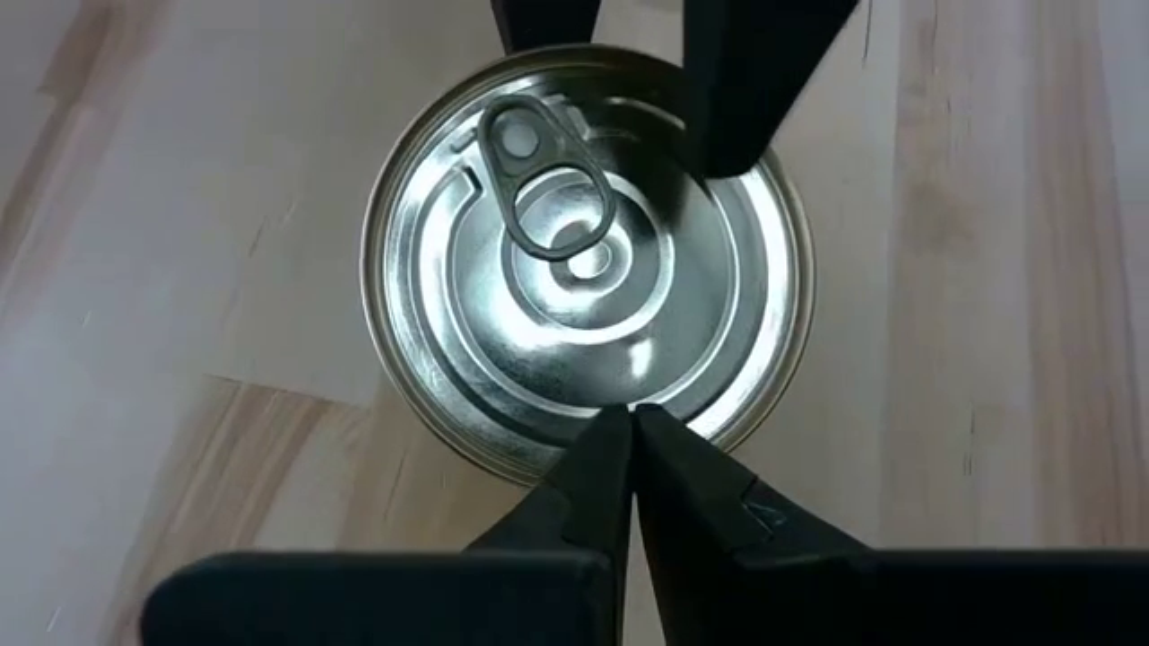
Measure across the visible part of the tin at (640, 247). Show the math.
Real size ≈ 8.3 cm
Edges: (364, 295), (804, 220)
Size in pixels = √((804 - 364)² + (295 - 220)²) = 446 px
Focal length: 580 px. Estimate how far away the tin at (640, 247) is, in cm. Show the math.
Distance from the camera = focal length × real size / size in pixels = 580 × 8.3 / 446 = 10.8 cm
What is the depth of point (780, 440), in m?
0.151
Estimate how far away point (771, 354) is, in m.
0.108
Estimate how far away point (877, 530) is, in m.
0.148
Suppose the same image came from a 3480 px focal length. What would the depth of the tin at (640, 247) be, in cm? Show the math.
Distance from the camera = focal length × real size / size in pixels = 3480 × 8.3 / 446 = 64.8 cm
